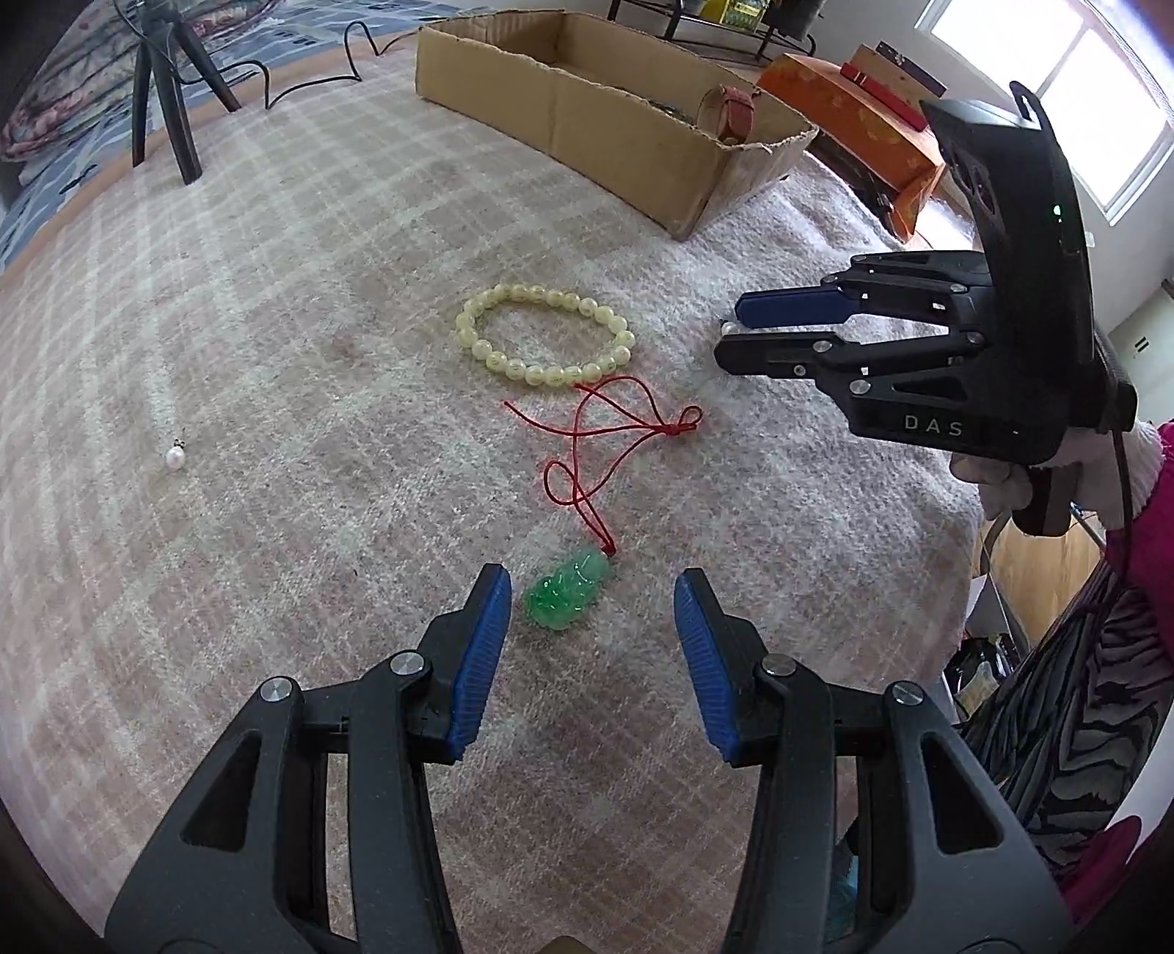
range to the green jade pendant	6 inches
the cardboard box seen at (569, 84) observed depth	7 inches
